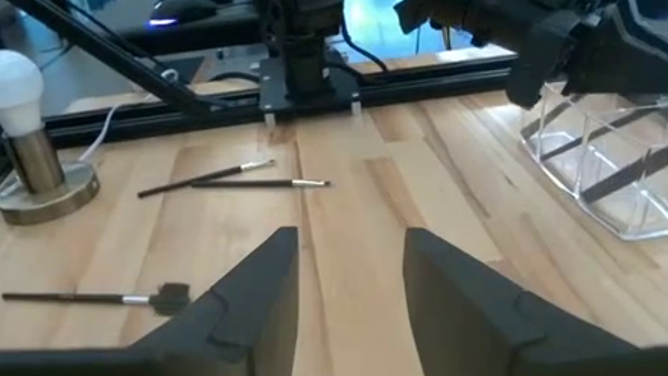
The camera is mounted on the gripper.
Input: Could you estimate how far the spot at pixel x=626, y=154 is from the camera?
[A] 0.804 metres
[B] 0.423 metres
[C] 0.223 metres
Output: [B]
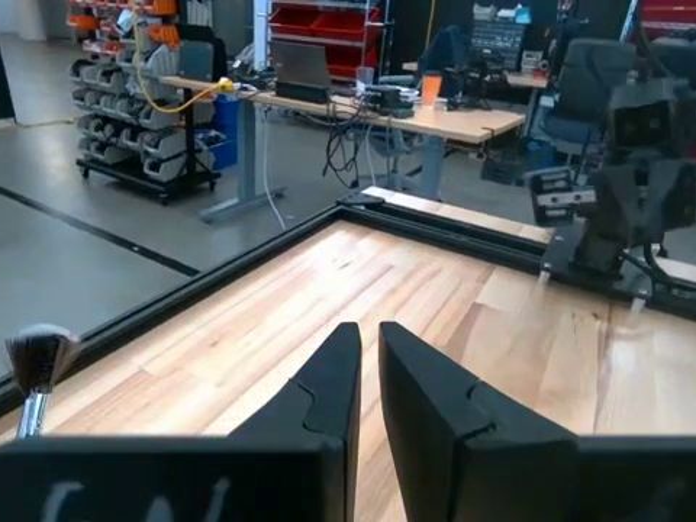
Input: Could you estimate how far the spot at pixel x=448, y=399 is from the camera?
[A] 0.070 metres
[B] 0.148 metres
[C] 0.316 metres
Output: [A]
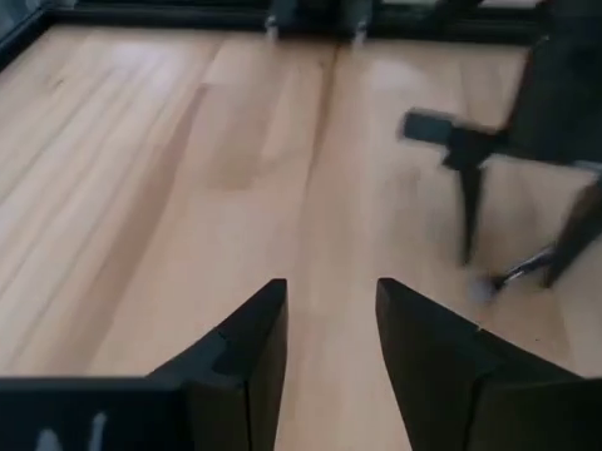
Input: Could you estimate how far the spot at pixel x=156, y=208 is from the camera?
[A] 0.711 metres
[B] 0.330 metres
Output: [B]
